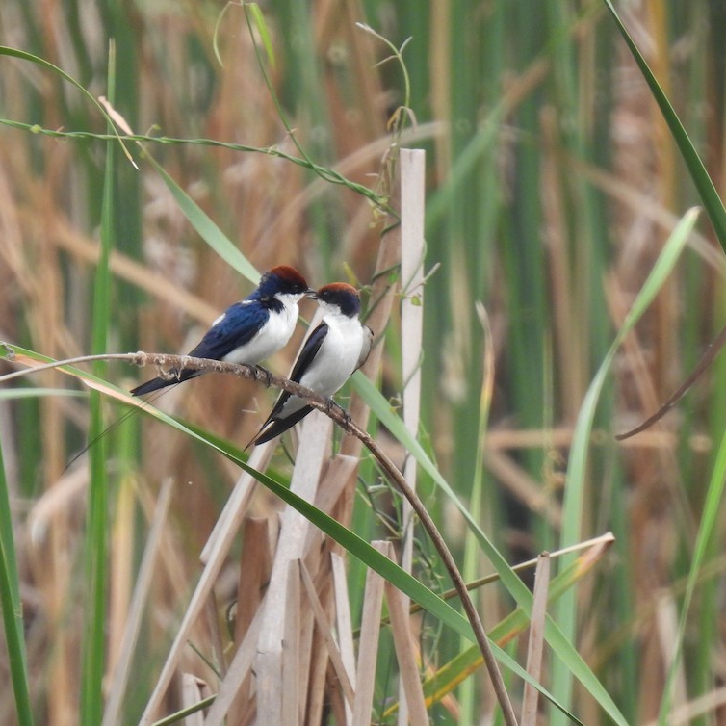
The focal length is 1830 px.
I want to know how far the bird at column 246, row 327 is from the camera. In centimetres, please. 109.1cm from the camera.
